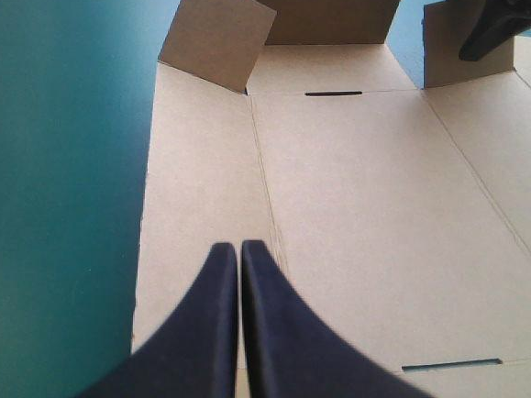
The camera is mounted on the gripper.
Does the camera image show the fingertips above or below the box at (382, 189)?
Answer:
Below.
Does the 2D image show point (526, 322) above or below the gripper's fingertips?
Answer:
Below.
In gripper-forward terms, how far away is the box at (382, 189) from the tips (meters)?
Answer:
Around 0.238 m.
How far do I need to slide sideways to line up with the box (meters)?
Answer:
Right by 0.123 m.
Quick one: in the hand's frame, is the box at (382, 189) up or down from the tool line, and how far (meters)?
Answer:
Down by 0.087 m.
